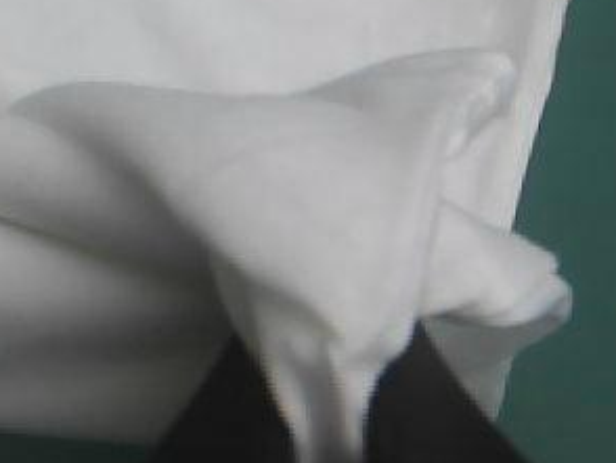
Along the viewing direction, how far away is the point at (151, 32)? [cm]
Around 26.3 centimeters
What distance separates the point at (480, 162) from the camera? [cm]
Around 27.7 centimeters
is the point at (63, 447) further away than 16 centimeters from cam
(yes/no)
Yes
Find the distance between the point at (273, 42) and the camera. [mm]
Around 269 millimeters
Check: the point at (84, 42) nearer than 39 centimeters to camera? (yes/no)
Yes
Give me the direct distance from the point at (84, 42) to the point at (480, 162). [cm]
Around 10.9 centimeters
